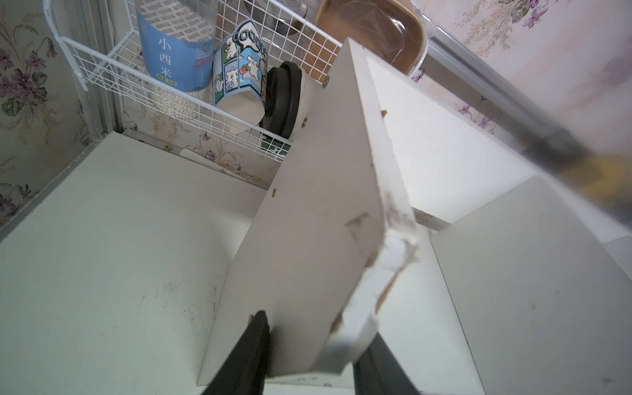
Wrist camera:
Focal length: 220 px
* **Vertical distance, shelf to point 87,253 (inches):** 0.0
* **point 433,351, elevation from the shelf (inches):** 9.7
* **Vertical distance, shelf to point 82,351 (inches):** 0.0
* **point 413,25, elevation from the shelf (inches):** 14.9
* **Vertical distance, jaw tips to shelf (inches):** 11.7
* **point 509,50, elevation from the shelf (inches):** 16.5
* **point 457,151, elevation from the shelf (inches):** 13.6
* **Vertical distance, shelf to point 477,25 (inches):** 16.3
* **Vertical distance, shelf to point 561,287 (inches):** 13.0
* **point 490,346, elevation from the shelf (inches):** 10.5
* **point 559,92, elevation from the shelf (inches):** 16.6
